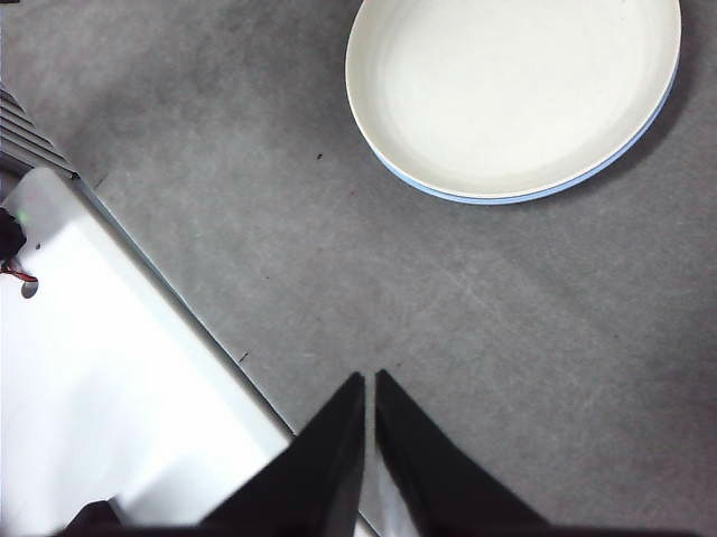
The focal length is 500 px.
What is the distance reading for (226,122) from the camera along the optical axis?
16.39 inches

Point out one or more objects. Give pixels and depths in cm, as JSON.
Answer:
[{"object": "white plate", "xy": [513, 92], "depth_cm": 33.2}]

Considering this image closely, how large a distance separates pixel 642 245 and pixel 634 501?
138 millimetres

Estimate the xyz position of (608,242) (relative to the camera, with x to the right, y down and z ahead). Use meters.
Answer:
(0.141, -0.015, 0.297)

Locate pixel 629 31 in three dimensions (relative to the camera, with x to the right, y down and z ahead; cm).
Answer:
(15.9, -14.3, 30.7)

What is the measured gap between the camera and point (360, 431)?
102 mm

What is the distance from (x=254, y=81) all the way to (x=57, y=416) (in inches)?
12.15

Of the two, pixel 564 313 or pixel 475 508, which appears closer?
pixel 475 508

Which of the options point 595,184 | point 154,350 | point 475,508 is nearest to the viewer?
point 475,508

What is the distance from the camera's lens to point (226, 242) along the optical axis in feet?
1.268

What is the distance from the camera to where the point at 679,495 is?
0.842ft

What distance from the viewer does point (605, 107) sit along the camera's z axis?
30.6 cm

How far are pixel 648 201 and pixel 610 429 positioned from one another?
13.2 cm

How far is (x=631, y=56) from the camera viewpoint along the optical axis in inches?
12.03

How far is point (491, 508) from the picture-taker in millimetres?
69

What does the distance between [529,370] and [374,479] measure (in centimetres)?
11.4

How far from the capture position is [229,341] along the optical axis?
1.193 ft

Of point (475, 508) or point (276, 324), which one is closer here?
point (475, 508)
